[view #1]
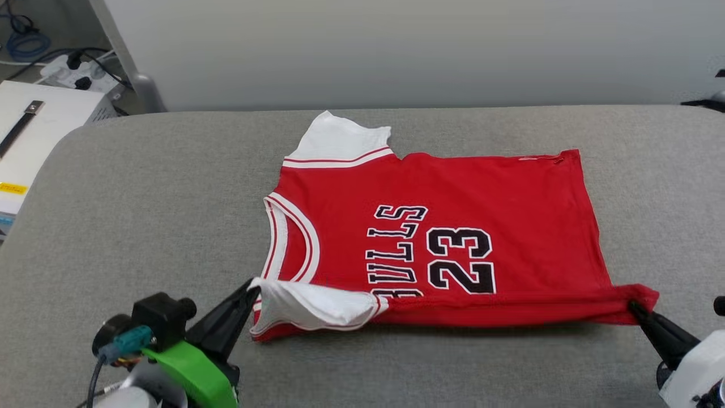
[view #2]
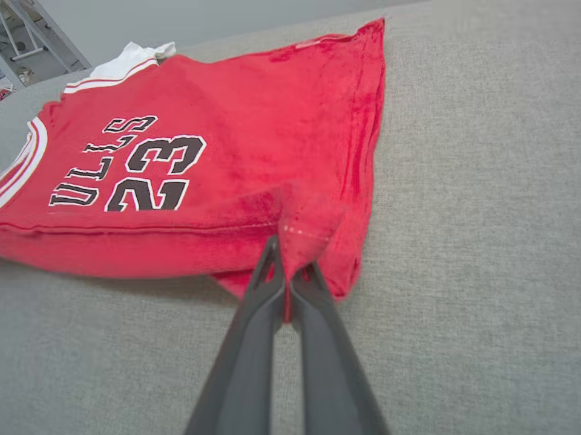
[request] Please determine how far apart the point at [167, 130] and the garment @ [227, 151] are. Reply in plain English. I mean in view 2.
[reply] I'd say 8.4 cm.
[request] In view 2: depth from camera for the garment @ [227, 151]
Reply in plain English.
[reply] I'd say 24.4 cm.
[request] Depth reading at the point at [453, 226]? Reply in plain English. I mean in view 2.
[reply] The point at [453, 226] sits about 17.8 cm away.
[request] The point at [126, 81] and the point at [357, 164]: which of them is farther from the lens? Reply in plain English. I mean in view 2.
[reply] The point at [126, 81] is further.
